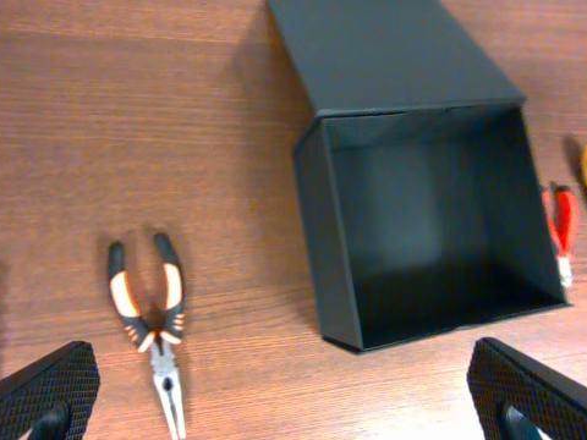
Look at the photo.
Operator: Which side of the image, left or right, is nearer to the dark lid?
A) left
B) right
Robot: B
Operator: Turned upside down by a half turn, would the image show the dark lid in its left half?
A) yes
B) no
Robot: A
